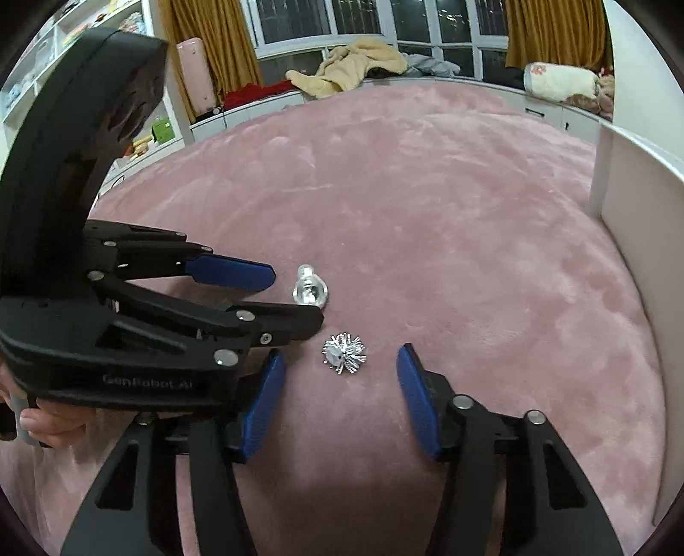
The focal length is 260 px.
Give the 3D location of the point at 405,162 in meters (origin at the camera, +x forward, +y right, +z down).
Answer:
(0.237, 0.063, -0.121)

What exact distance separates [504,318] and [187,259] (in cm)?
16.9

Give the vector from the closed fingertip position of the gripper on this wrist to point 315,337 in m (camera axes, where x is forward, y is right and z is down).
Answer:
(-0.003, -0.014, -0.010)

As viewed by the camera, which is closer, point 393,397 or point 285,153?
point 393,397

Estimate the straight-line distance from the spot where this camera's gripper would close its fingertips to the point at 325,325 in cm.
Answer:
1.8

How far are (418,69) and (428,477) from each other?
2.217 m

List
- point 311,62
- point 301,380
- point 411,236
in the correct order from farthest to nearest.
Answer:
1. point 311,62
2. point 411,236
3. point 301,380

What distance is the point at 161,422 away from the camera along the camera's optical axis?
0.058 meters

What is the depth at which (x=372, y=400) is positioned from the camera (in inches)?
3.92

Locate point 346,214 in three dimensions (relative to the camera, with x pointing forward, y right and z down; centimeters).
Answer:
(18.9, 0.3, -5.1)

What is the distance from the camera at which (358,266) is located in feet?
0.498

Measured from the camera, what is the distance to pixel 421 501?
6.7 cm

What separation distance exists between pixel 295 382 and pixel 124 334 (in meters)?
0.076

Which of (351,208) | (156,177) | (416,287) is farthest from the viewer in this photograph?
(156,177)

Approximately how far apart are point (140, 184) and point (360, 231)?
468mm

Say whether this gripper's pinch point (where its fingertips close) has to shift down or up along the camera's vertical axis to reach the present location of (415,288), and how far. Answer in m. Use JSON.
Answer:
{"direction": "up", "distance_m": 0.034}

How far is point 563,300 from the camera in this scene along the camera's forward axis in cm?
10.6

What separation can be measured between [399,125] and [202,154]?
1.074ft

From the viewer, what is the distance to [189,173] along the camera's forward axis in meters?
0.328

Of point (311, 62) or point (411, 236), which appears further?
point (311, 62)

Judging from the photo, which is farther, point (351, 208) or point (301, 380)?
point (351, 208)

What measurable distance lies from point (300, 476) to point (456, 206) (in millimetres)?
191

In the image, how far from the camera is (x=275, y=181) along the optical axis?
0.240m

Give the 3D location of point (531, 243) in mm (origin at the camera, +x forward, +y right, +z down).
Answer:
(139, 125, -26)

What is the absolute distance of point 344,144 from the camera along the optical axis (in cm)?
27.5

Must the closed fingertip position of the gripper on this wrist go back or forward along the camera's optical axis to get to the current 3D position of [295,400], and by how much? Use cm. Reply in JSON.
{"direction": "back", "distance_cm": 2.4}

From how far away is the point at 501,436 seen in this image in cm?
6.0
